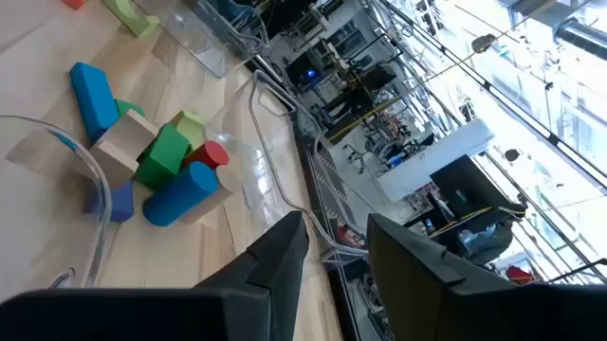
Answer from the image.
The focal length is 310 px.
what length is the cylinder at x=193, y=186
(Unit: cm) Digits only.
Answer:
6.8
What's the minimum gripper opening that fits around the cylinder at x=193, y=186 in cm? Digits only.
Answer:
2.8
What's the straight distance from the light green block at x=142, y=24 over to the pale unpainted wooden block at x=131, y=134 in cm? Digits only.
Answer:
23.7
